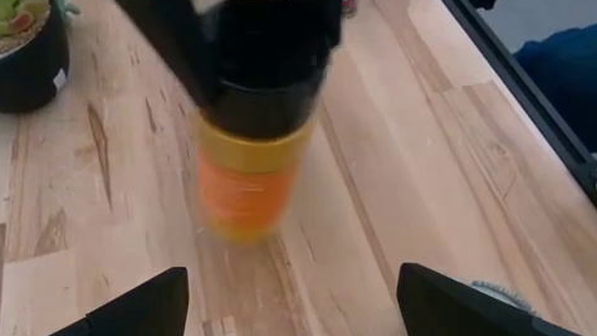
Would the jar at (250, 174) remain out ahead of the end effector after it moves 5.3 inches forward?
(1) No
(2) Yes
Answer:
1
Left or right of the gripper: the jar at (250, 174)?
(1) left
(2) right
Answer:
1
